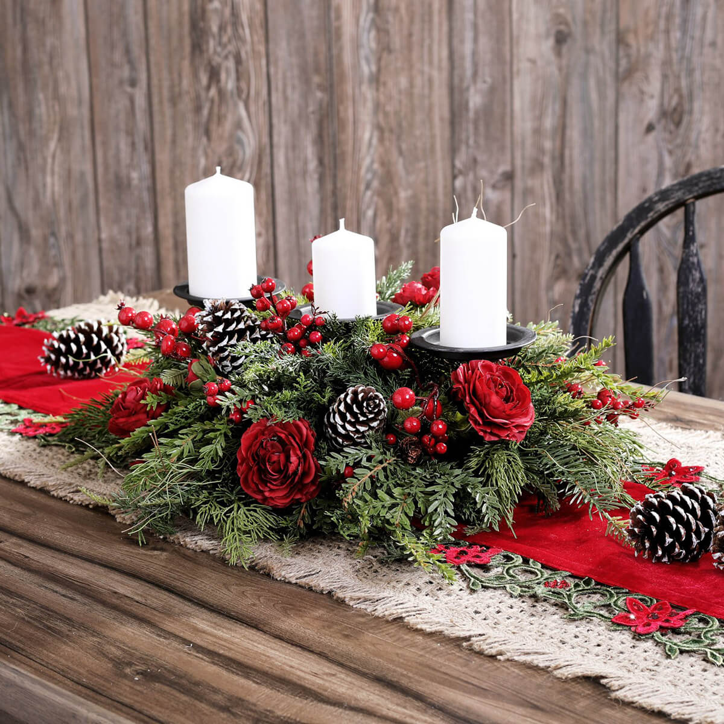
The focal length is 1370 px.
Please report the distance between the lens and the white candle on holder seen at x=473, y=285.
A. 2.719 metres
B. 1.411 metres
B
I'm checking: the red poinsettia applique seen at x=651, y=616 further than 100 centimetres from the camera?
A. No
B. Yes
B
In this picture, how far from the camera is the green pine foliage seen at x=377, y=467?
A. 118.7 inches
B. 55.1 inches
B
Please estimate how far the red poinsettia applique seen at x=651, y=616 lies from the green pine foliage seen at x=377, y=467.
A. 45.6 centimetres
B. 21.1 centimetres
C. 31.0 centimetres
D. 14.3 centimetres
C
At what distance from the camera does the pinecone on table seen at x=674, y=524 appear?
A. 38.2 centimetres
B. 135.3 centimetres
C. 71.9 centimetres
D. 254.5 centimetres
B
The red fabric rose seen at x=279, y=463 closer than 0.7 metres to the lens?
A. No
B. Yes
A
